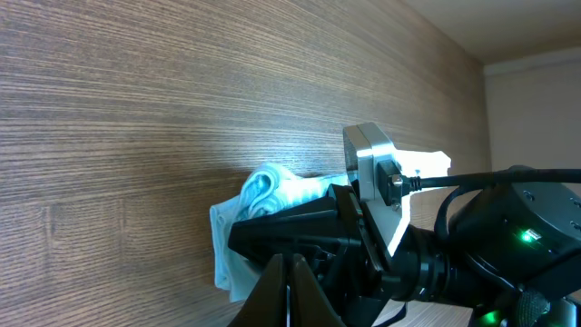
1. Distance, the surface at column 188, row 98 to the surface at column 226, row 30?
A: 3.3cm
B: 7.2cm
B
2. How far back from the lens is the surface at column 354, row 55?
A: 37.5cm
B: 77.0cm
A
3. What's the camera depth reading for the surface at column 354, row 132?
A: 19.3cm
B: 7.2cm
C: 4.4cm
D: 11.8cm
A
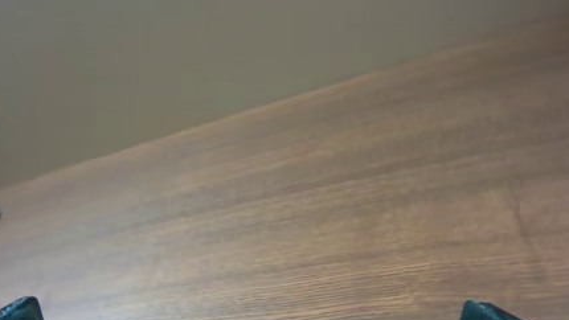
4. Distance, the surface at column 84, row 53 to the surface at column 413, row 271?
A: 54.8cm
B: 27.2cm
A
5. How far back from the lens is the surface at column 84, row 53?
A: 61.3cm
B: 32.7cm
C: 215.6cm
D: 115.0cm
A
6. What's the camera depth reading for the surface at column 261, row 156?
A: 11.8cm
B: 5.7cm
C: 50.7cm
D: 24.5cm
C
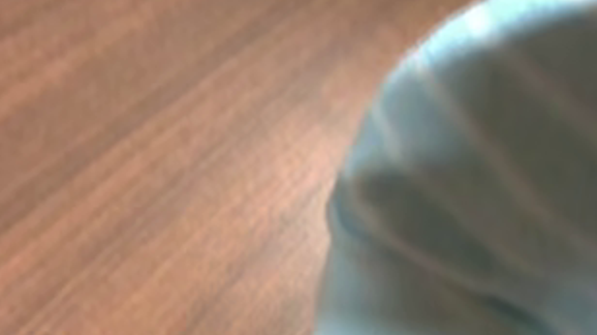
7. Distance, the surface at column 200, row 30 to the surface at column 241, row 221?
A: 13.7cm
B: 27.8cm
A
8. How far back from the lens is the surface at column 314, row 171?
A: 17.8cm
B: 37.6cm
B
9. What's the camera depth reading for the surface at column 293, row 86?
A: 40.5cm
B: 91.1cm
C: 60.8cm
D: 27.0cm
A
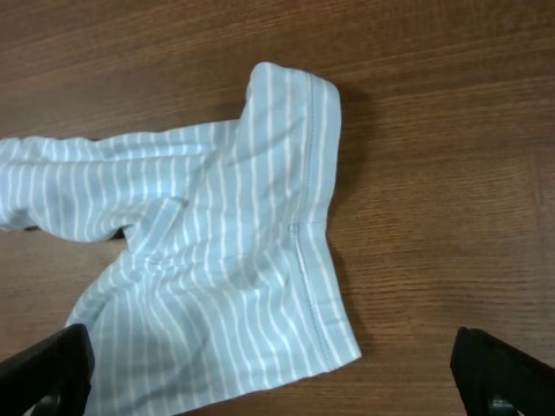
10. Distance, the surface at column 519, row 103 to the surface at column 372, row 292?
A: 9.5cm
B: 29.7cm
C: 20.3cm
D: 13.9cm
D
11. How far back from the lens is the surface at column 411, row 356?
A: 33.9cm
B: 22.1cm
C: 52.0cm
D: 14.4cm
B
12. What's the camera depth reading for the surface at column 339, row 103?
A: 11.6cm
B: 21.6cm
B
